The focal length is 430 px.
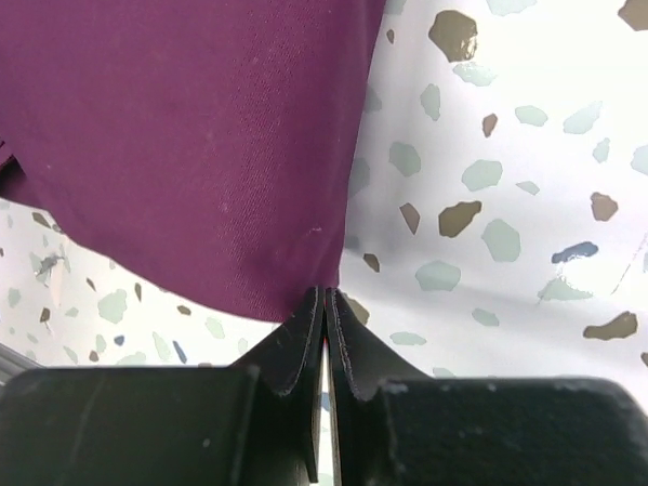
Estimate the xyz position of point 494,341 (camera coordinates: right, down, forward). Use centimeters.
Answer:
(7.5, 4.3, 18.4)

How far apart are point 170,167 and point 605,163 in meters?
0.15

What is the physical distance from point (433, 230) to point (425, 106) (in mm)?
51

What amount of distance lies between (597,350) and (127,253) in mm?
195

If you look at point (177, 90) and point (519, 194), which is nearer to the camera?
point (177, 90)

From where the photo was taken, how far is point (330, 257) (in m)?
0.17

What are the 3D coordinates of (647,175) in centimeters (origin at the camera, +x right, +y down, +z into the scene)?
(11.4, -2.4, 14.7)

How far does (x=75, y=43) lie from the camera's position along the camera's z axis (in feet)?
0.51

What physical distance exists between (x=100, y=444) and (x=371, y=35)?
0.16 meters

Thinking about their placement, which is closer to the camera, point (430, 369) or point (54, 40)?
point (54, 40)

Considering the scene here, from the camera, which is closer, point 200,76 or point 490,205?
point 200,76

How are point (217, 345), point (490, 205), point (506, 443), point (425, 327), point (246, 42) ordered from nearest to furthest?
1. point (506, 443)
2. point (246, 42)
3. point (490, 205)
4. point (425, 327)
5. point (217, 345)

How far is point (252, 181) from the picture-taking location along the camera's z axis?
135mm

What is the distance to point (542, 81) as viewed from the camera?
152 mm

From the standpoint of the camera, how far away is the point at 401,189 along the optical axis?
183 millimetres

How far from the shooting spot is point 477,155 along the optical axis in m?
0.17

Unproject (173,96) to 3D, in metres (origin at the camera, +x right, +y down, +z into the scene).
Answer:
(-0.050, -0.048, 0.141)

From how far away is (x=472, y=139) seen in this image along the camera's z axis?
16.7cm

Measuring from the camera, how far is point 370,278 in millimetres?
200

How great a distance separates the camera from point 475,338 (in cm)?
18.8

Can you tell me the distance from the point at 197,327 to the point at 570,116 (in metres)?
0.22

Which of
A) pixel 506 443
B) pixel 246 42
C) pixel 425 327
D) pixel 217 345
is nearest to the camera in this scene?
pixel 506 443

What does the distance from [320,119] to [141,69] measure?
64 millimetres
